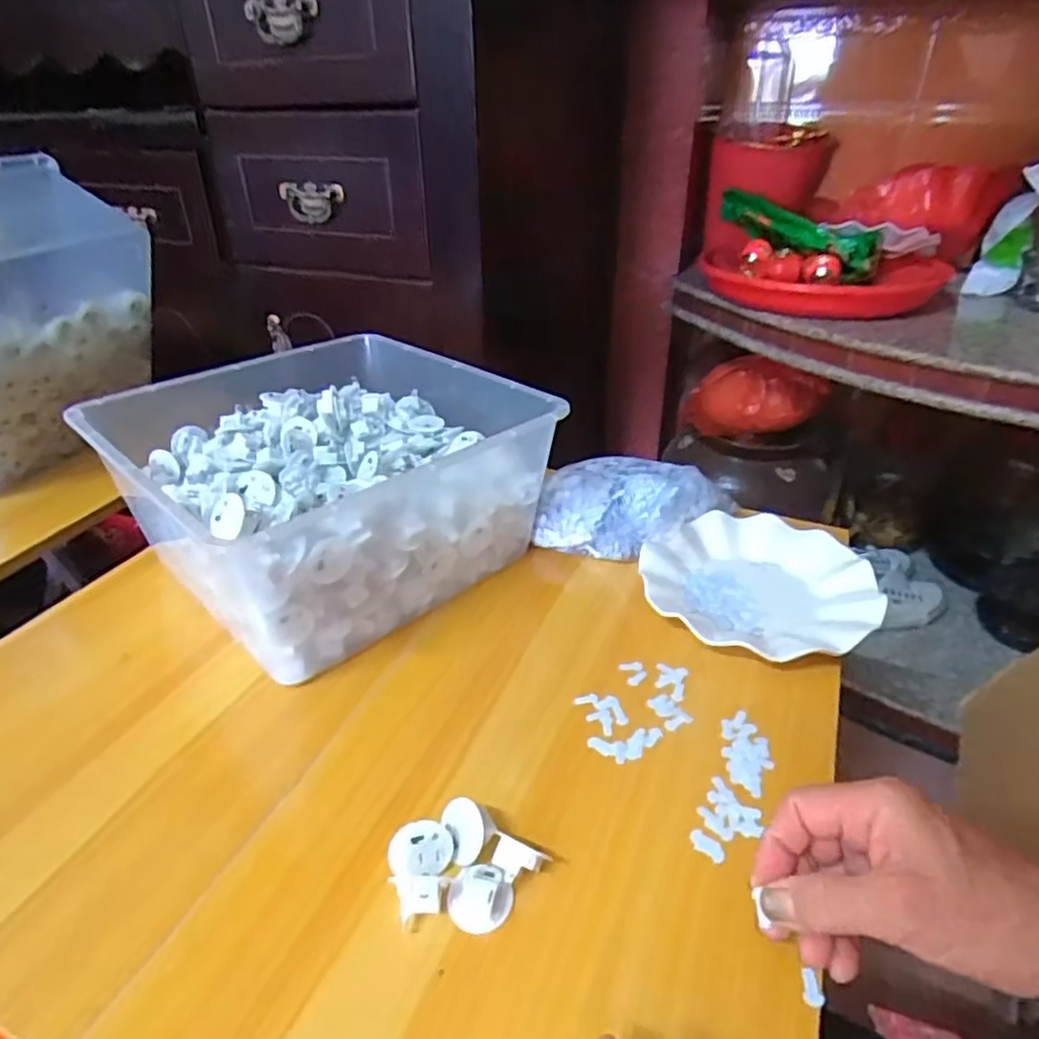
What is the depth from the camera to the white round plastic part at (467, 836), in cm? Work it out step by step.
Edges: (454, 798), (474, 863)
Actual size across the line of sight ≈ 3.7 cm
Size in the image = √((474 - 454)² + (863 - 798)²) = 68 px
Focal length ≈ 680 px
Depth = focal length · actual size / size in the image = 680 · 3.7 / 68 = 37.0 cm
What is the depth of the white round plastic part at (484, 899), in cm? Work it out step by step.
Edges: (479, 863), (479, 935)
Actual size across the line of sight ≈ 3.7 cm
Size in the image = 935 - 863 = 72 px
Depth = focal length · actual size / size in the image = 680 · 3.7 / 72 = 34.9 cm
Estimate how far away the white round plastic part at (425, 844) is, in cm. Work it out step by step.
Edges: (387, 849), (455, 849)
Actual size across the line of sight ≈ 3.6 cm
Size in the image = 455 - 387 = 68 px
Depth = focal length · actual size / size in the image = 680 · 3.6 / 68 = 36.0 cm
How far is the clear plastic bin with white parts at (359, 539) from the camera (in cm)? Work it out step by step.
Edges: (203, 607), (559, 397)
Actual size across the line of sight ≈ 35.3 cm
Size in the image = √((559 - 203)² + (607 - 397)²) = 413 px
Depth = focal length · actual size / size in the image = 680 · 35.3 / 413 = 58.1 cm
